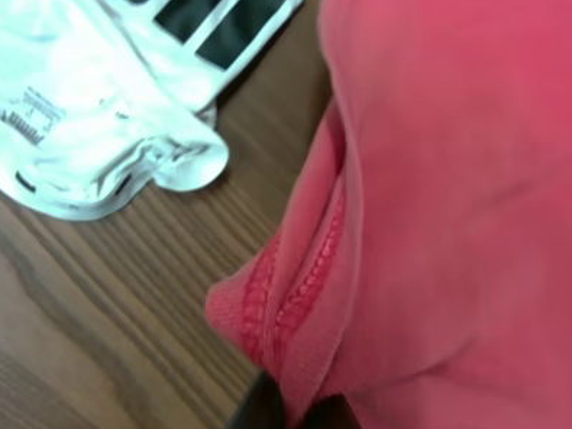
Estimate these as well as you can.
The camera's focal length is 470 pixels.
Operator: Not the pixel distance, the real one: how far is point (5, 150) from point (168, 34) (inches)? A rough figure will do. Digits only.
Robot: 4
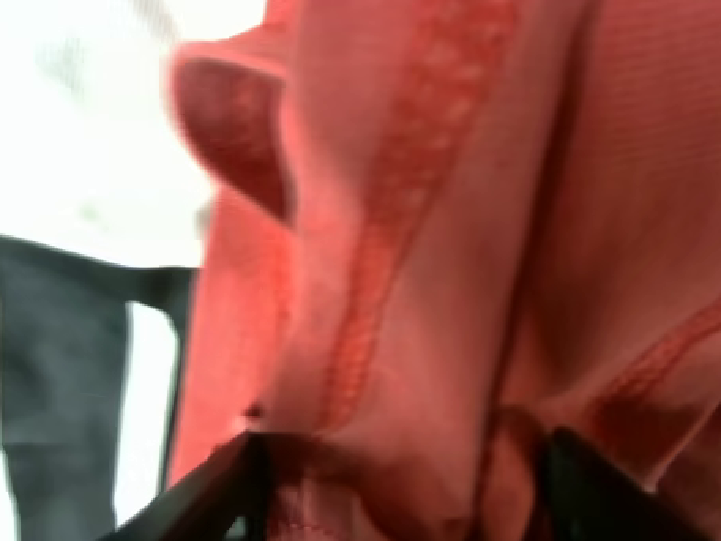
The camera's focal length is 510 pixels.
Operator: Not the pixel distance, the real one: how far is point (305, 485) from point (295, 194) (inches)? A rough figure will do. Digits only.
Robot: 2
